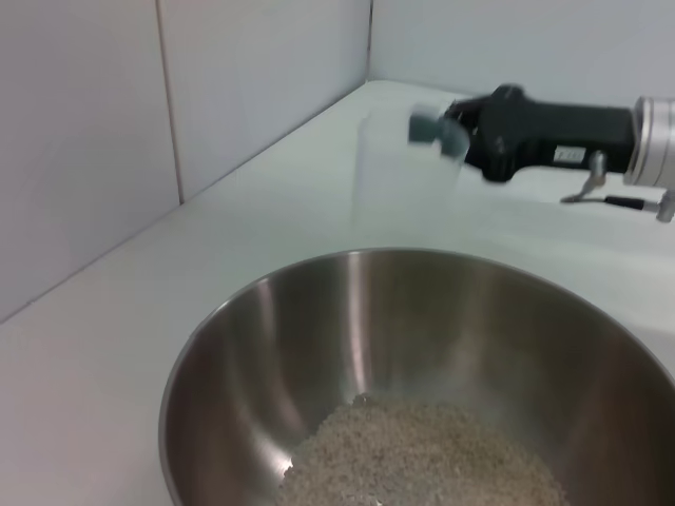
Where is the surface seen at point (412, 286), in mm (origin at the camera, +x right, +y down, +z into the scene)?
(50, 19, 390)

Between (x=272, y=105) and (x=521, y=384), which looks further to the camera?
(x=272, y=105)

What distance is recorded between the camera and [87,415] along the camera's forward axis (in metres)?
0.38

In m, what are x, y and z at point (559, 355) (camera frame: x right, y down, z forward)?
(0.127, 0.055, 0.358)

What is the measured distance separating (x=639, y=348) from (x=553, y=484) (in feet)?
0.28

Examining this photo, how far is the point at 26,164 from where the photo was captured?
420 mm

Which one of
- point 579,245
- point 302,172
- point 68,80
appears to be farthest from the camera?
point 302,172

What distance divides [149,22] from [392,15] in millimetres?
425

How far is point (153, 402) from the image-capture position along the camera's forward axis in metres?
0.39

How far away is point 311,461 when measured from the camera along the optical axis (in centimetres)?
34.8

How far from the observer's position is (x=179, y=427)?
280 millimetres

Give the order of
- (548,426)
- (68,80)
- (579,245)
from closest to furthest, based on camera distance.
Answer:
(548,426), (68,80), (579,245)

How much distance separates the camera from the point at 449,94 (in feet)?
2.70

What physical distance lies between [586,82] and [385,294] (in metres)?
0.50

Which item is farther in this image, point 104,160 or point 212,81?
point 212,81

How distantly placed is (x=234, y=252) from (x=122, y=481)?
0.712ft

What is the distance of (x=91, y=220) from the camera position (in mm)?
486

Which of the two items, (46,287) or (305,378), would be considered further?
(46,287)

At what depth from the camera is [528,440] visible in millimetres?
358

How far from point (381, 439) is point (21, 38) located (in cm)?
31.8

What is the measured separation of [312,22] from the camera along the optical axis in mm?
694

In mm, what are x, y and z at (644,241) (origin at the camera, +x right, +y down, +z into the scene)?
(265, -12, 546)

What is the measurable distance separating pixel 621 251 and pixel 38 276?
1.484ft
